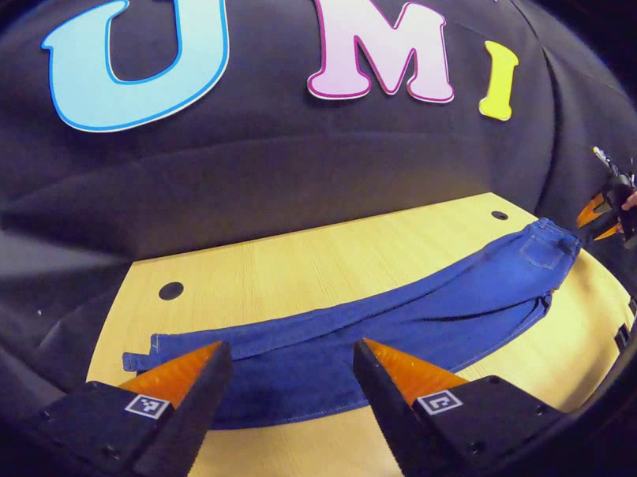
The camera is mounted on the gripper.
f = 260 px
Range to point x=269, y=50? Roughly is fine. 27cm
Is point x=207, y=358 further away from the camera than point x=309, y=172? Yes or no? No
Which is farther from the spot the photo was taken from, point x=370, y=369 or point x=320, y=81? Point x=320, y=81
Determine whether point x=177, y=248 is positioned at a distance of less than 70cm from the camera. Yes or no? Yes
